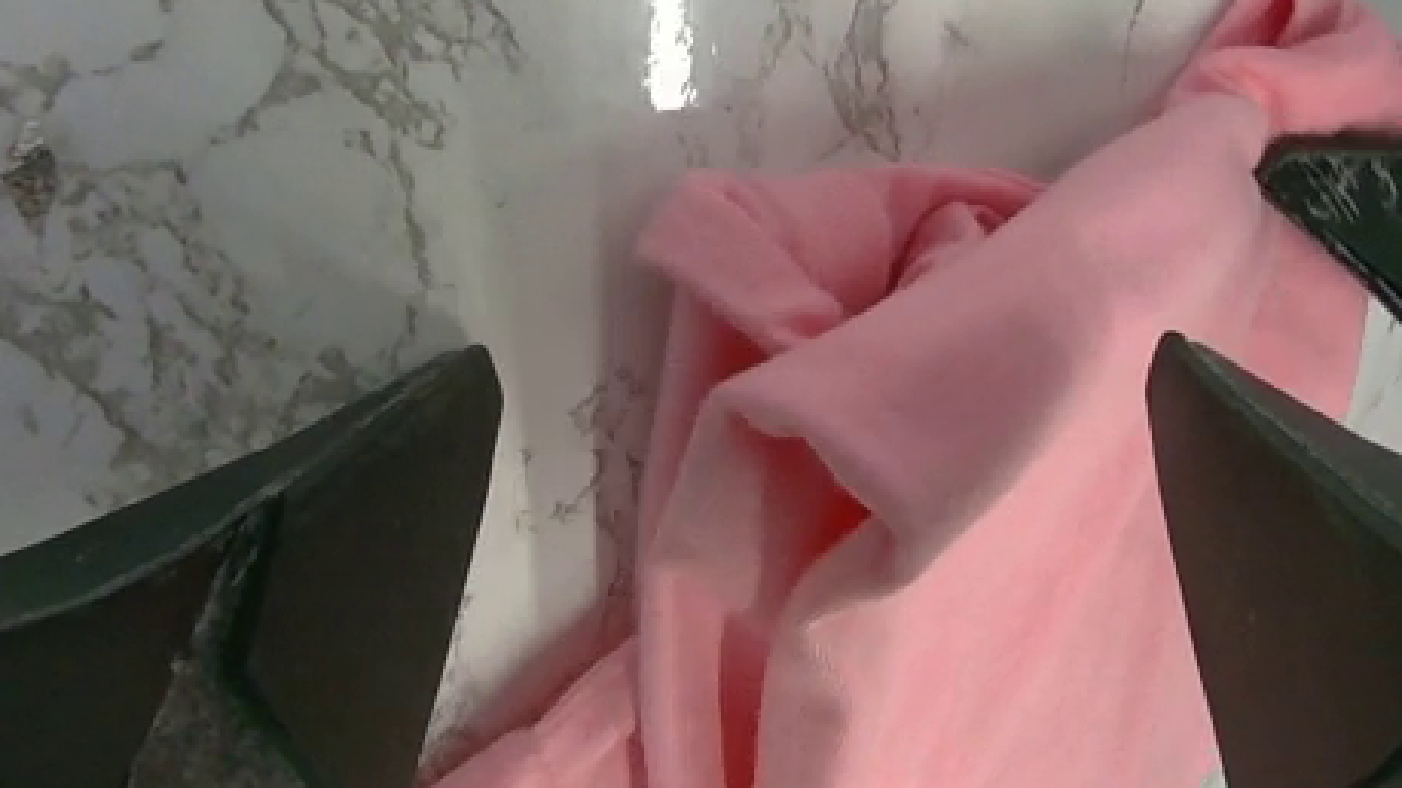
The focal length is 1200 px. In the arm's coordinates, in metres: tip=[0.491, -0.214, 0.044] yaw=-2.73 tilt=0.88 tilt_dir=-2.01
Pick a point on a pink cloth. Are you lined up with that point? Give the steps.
Pink cloth: at (902, 719)
Going straight down, the gripper lands at: (692, 310)
Offset right in the image ≈ 0.016 m
Offset up in the image ≈ -0.065 m
Image right, in the arm's axes = (cos(yaw), sin(yaw)) = (cos(-2.73), sin(-2.73)) = (-0.916, -0.400)
Image up, in the arm's axes = (-sin(yaw), cos(yaw)) = (0.400, -0.916)
Move = offset right * image right + offset up * image up = 0.016 * (-0.916, -0.400) + (-0.065) * (0.400, -0.916) = (-0.041, 0.053) m
Goal = tip + move = (0.491, -0.214) + (-0.041, 0.053) = (0.450, -0.161) m
Distance to move = sqrt((-0.041)^2 + 0.053^2) = 0.067 m
Lined up (within 0.02 m)? 0.067 >= 0.02, so no
